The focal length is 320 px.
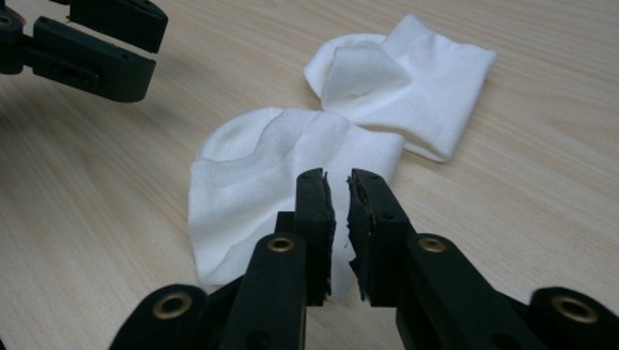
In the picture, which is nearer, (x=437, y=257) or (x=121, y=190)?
(x=437, y=257)

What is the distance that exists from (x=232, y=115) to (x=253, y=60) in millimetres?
51

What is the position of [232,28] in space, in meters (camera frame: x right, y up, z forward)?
(-0.056, 0.108, 0.234)

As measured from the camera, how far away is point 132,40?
16.2 cm

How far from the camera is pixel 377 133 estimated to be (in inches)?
5.93

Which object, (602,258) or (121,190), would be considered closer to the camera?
(602,258)

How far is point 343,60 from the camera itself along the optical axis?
0.506 feet

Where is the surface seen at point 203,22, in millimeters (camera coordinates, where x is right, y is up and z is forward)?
(-80, 116, 240)

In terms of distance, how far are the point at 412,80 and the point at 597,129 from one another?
0.329 ft

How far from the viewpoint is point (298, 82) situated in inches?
7.78

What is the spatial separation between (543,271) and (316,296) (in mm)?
109

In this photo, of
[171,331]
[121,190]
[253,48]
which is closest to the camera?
[171,331]

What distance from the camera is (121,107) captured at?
19.4 centimetres

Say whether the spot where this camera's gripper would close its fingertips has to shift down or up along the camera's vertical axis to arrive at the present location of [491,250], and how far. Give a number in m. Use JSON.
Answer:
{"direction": "down", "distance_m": 0.026}

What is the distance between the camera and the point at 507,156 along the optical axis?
0.525 feet

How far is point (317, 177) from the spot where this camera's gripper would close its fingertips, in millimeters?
19

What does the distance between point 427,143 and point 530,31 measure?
0.140 m

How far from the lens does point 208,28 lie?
23.5 cm

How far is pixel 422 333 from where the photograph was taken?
60mm

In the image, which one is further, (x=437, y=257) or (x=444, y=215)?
(x=444, y=215)

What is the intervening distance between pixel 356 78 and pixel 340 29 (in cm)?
8.6

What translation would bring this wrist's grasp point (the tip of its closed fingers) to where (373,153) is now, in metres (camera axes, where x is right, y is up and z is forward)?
(0.020, 0.016, 0.032)

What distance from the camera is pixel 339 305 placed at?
4.87 inches

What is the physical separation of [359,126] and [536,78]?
4.75 inches

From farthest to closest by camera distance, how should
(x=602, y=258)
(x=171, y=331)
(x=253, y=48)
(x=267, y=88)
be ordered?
(x=253, y=48) → (x=267, y=88) → (x=602, y=258) → (x=171, y=331)

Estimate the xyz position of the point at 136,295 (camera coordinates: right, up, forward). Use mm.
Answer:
(-72, -51, 132)

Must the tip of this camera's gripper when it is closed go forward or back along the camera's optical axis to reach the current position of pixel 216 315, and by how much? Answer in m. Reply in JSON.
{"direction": "back", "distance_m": 0.055}
